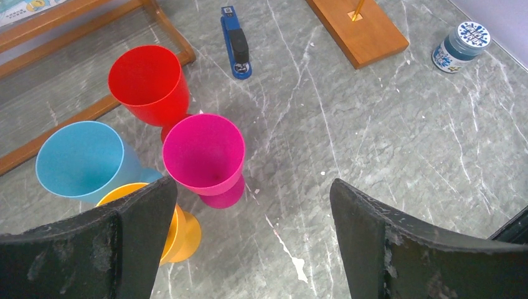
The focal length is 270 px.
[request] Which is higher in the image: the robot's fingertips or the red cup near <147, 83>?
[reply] the red cup near <147, 83>
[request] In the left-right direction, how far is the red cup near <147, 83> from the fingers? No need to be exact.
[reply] left 151 millimeters
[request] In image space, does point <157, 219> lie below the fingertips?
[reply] yes
